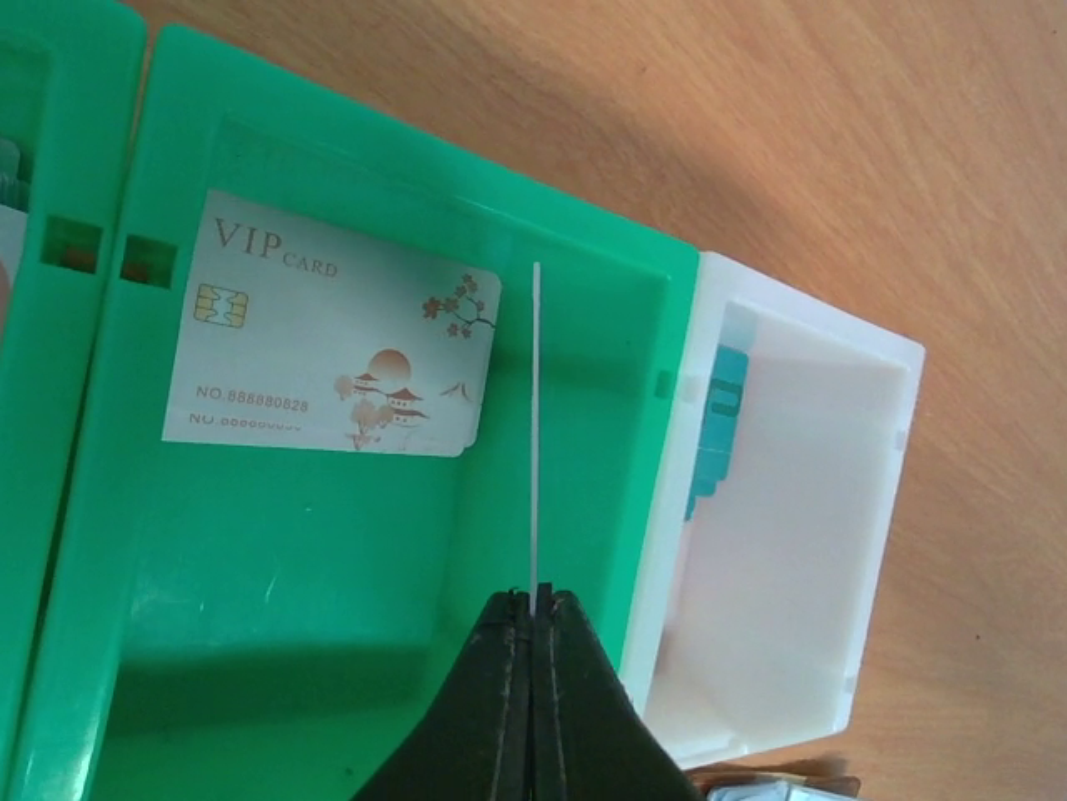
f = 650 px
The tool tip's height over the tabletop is 0.118 m.
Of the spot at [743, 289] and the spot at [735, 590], the spot at [743, 289] is higher.
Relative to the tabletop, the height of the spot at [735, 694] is 0.038 m.
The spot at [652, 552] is 0.079 m above the tabletop.
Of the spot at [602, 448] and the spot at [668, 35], the spot at [668, 35] is lower.
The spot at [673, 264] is 0.079 m above the tabletop.
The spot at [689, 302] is 0.078 m above the tabletop.
